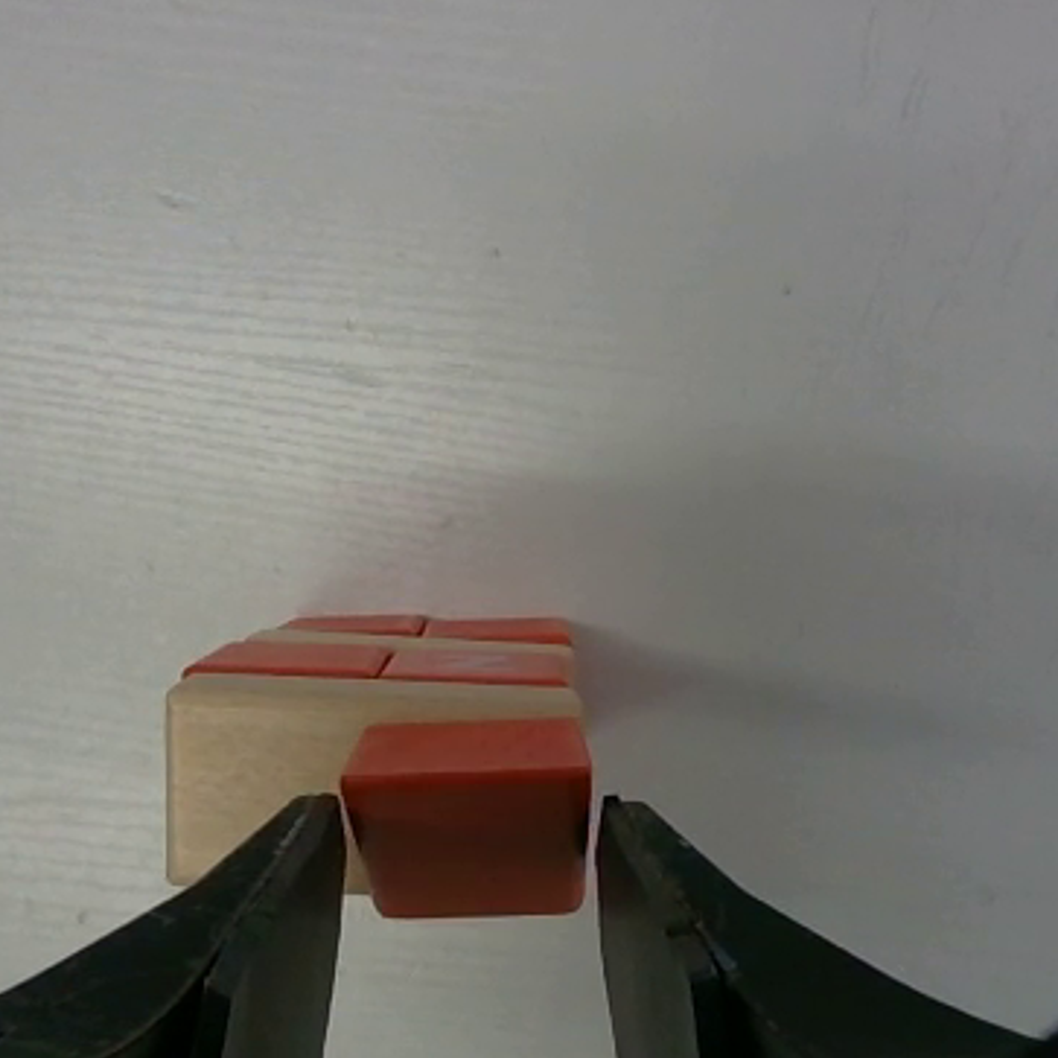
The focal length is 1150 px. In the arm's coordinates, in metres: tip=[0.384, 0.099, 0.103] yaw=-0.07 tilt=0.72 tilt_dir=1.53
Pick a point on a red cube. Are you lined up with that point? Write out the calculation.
Red cube: pixel (467, 791)
Spot straight below the gripper: (465, 823)
Offset right in the image: about 0.001 m
Offset up in the image: about 0.007 m
Image right, in the arm's axes = (cos(yaw), sin(yaw)) = (cos(-0.07), sin(-0.07)) = (0.998, -0.070)
Image up, in the arm's axes = (-sin(yaw), cos(yaw)) = (0.070, 0.998)
Move = offset right * image right + offset up * image up = 0.001 * (0.998, -0.070) + 0.007 * (0.070, 0.998) = (0.001, 0.007) m
Goal = tip + move = (0.384, 0.099) + (0.001, 0.007) = (0.385, 0.106) m
Length of the move = sqrt(0.001^2 + 0.007^2) = 0.007 m
Lined up (within 0.02 m)? 0.007 < 0.02, so yes
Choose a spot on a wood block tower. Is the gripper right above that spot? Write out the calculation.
Wood block tower: pixel (249, 759)
Spot straight below the gripper: (465, 823)
Offset right in the image: about -0.030 m
Offset up in the image: about 0.006 m
Image right, in the arm's axes = (cos(yaw), sin(yaw)) = (cos(-0.07), sin(-0.07)) = (0.998, -0.070)
Image up, in the arm's axes = (-sin(yaw), cos(yaw)) = (0.070, 0.998)
Move = offset right * image right + offset up * image up = -0.030 * (0.998, -0.070) + 0.006 * (0.070, 0.998) = (-0.030, 0.008) m
Goal = tip + move = (0.384, 0.099) + (-0.030, 0.008) = (0.354, 0.107) m
Length of the move = sqrt((-0.030)^2 + 0.008^2) = 0.031 m
Lined up (within 0.02 m)? 0.031 >= 0.02, so no
